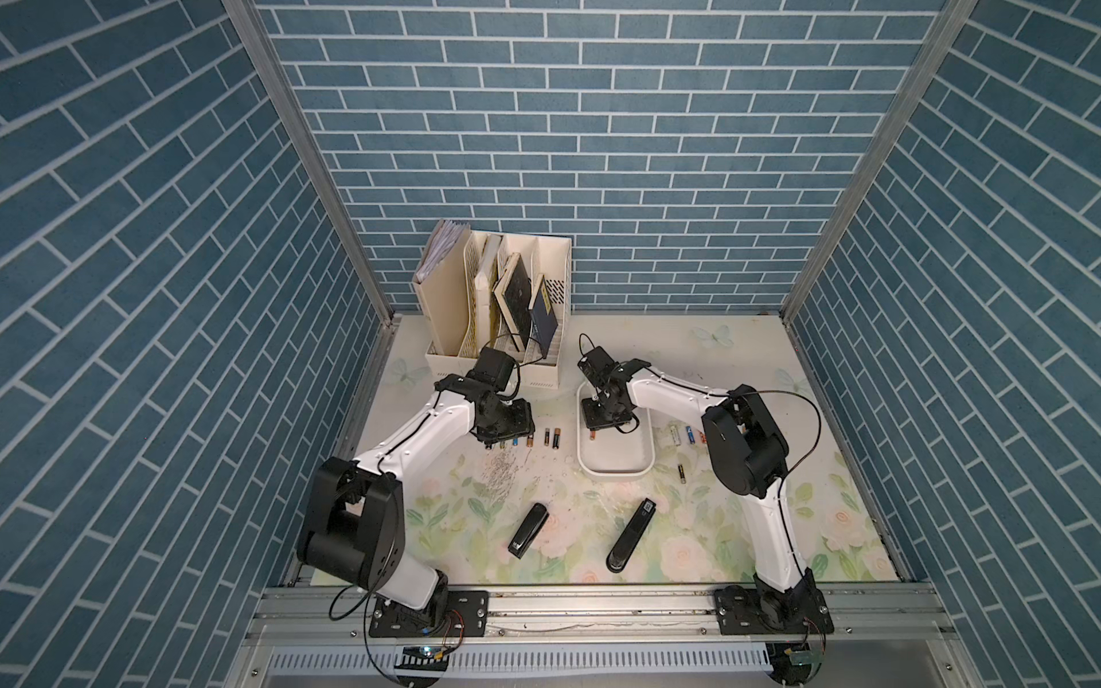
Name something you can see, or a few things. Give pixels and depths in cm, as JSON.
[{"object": "long black stapler", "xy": [623, 546], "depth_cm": 78.8}, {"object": "dark blue notebook", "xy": [545, 325], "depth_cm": 111.8}, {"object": "aluminium mounting rail", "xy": [555, 617], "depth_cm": 76.5}]
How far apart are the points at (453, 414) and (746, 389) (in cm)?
41.2
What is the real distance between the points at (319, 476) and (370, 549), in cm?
9.5
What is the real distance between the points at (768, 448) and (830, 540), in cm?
43.3
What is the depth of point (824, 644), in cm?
69.3
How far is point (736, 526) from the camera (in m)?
0.858
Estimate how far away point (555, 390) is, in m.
1.051
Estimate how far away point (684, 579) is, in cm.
79.2
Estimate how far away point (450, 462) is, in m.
0.941
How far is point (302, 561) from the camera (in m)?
0.456
